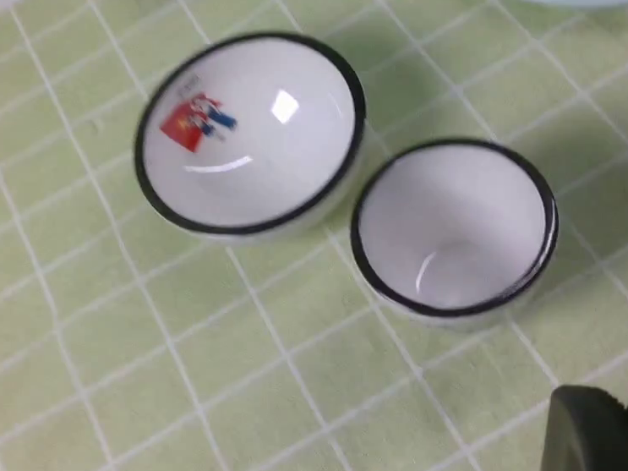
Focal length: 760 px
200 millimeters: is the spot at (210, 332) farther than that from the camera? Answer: Yep
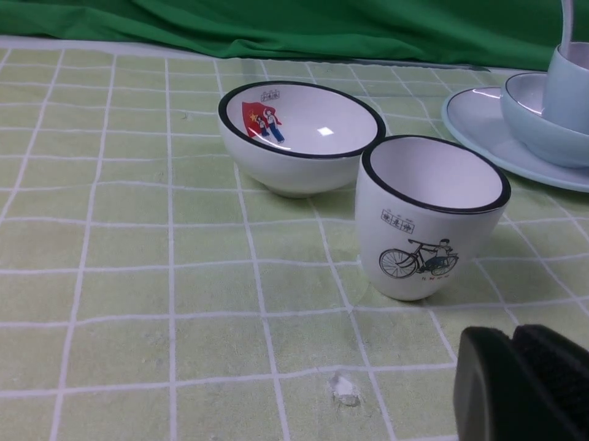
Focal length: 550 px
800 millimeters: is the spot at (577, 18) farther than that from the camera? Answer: Nope
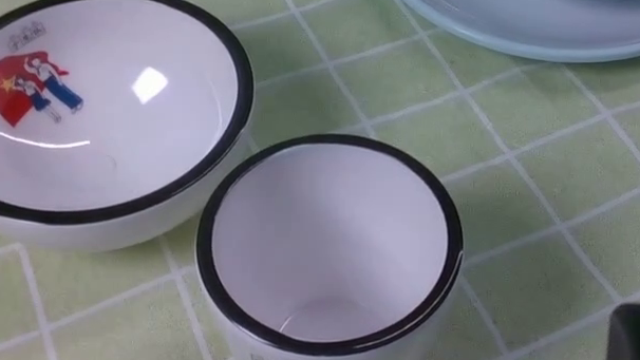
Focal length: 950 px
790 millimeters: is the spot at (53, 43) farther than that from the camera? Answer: Nope
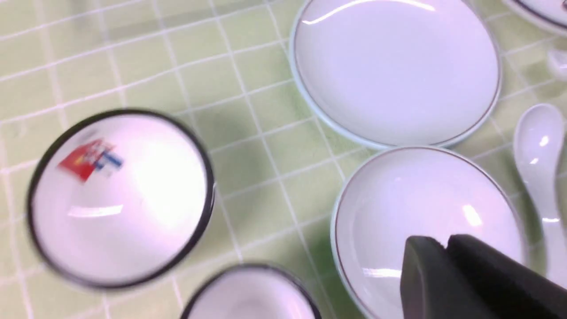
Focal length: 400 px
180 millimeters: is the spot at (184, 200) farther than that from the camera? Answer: Yep
